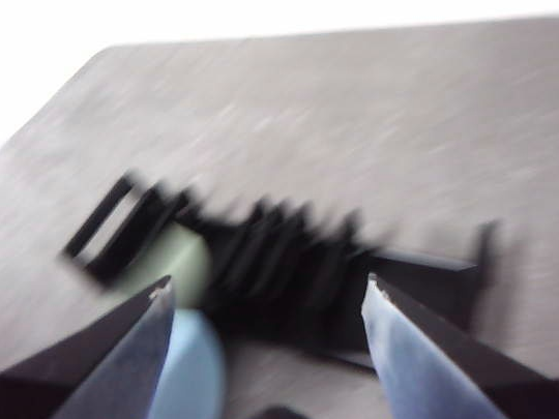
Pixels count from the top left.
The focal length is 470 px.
Given point <163, 335> and the rack at <284, 262>, return the one farther from the camera.
That would be the rack at <284, 262>.
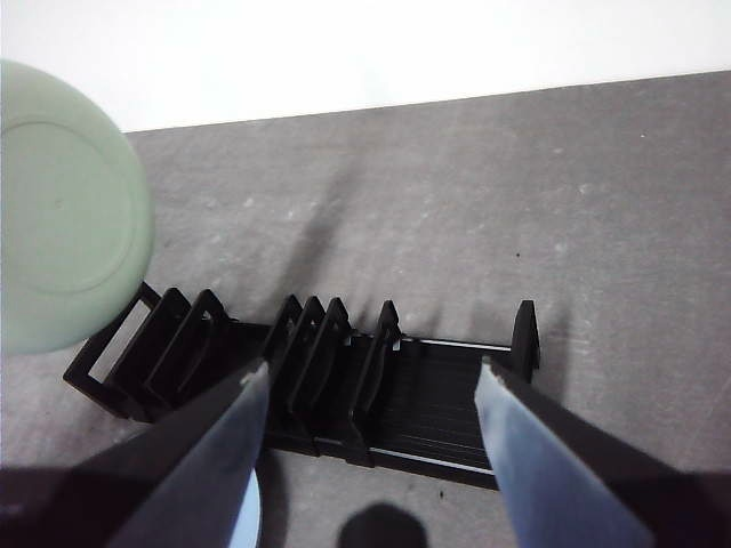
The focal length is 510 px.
Given the rack at <332, 370> and the green plate at <63, 206>, return the one farther from the camera.
That would be the rack.
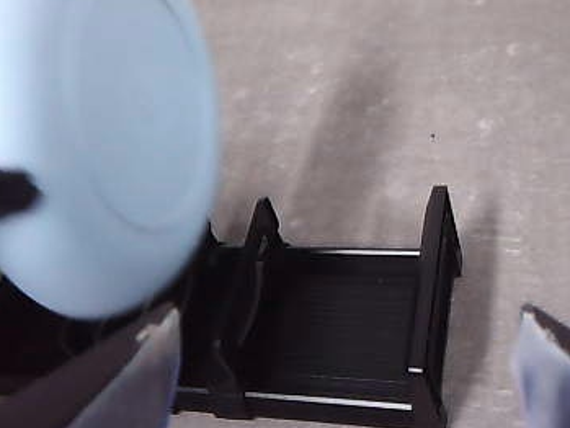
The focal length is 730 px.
Given the rack at <338, 356> and point <102, 244>, return the one farther from the camera.
That would be the rack at <338, 356>.
